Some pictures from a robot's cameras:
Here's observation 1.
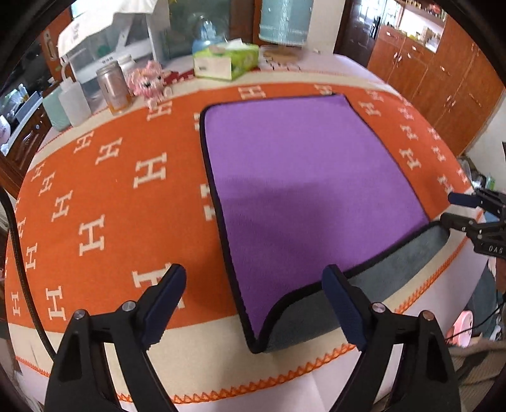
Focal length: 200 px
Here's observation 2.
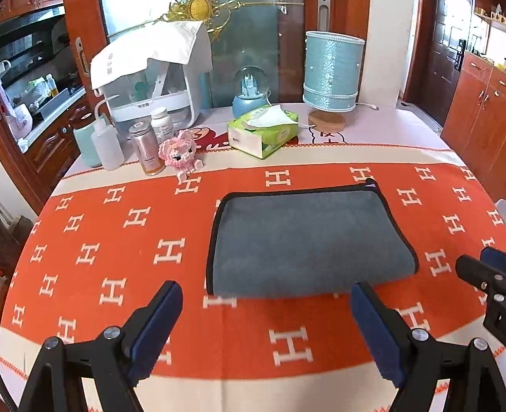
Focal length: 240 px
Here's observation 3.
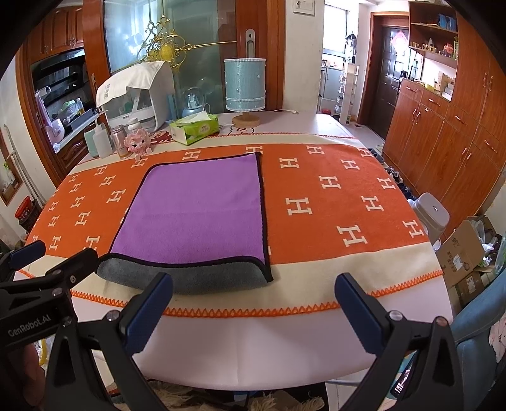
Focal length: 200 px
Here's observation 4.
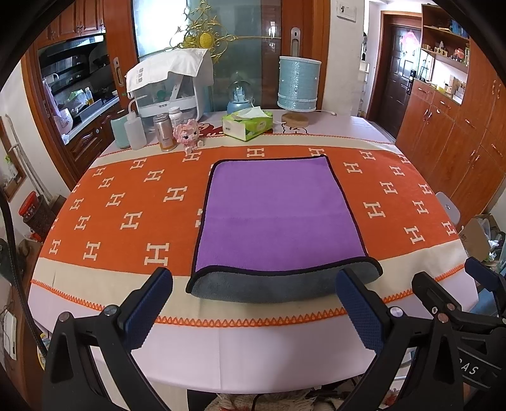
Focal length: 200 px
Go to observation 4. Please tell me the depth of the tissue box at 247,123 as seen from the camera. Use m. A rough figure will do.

0.50 m, roughly.

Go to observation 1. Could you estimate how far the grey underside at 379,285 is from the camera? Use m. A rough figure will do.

Roughly 0.16 m.

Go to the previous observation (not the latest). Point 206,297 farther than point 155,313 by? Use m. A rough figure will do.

I'd say 0.16 m.

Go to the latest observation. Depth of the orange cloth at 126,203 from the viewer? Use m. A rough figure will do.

Around 0.39 m.

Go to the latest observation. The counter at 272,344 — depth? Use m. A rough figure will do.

About 0.22 m.

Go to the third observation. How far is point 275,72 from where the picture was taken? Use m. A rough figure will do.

0.62 m or so.

